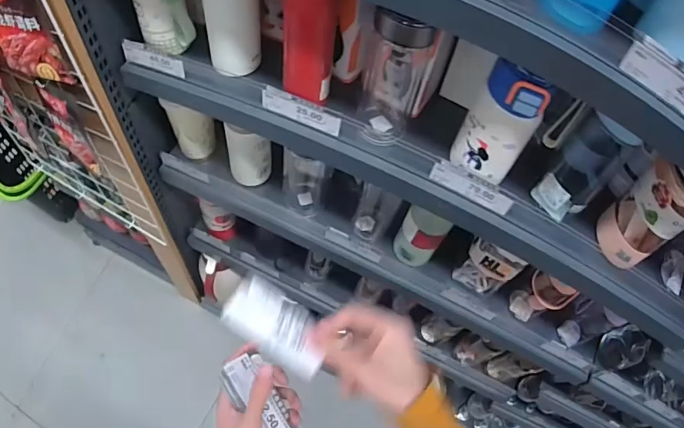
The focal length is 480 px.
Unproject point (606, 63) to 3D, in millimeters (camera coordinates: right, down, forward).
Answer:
(214, -119, 319)

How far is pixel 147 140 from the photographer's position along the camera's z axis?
0.778 metres

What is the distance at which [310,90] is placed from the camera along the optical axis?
21.61 inches

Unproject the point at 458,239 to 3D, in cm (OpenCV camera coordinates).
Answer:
(19.6, 4.0, 77.9)

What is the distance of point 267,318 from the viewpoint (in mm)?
387

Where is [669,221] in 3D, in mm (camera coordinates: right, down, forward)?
(368, -2, 433)

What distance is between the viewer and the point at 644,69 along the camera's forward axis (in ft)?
1.013

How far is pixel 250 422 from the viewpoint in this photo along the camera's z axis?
38.8 cm

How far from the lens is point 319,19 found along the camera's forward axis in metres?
0.456

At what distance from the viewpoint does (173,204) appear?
3.619 feet

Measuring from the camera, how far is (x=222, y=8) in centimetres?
50.9

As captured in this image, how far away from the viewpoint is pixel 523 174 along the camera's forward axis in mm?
568
